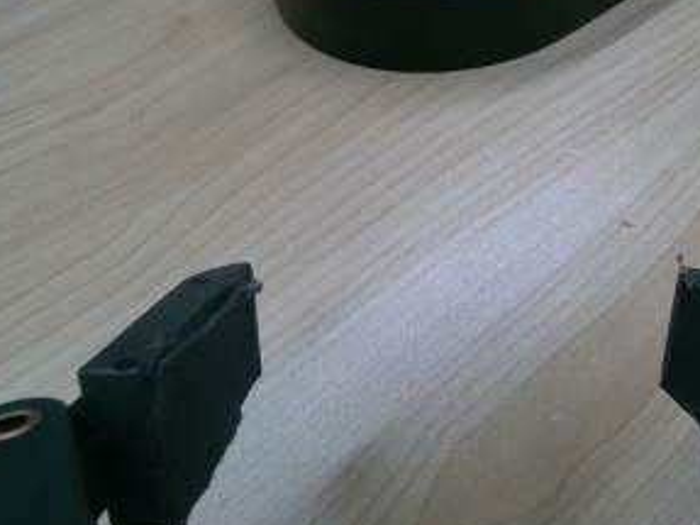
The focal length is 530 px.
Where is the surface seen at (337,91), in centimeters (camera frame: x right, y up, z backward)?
(-0.4, 6.3, -19.7)

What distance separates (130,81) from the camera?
22.0 centimetres

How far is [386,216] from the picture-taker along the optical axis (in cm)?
16.1

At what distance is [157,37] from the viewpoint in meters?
0.23

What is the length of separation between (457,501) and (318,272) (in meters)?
0.07

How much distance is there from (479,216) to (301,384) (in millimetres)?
70

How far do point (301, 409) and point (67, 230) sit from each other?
103mm

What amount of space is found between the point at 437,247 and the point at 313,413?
2.25 inches

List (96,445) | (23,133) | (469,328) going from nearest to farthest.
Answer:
(96,445) → (469,328) → (23,133)

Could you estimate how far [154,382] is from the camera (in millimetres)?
66

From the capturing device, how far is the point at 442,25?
17.9 centimetres

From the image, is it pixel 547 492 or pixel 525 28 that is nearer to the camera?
pixel 547 492

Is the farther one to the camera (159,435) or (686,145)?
(686,145)

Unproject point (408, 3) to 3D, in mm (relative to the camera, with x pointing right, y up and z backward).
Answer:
(20, 86, -175)

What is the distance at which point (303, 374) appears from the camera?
5.45 inches

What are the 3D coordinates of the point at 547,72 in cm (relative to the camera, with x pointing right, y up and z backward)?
(7.1, 6.8, -18.3)

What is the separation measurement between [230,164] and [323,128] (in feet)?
0.11

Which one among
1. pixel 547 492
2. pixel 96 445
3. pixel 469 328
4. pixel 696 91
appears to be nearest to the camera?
pixel 96 445

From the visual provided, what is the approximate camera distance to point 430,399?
12.8 centimetres

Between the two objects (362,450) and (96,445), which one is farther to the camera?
(362,450)

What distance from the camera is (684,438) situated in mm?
111

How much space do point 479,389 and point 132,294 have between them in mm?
103

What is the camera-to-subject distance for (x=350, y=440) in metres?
0.13
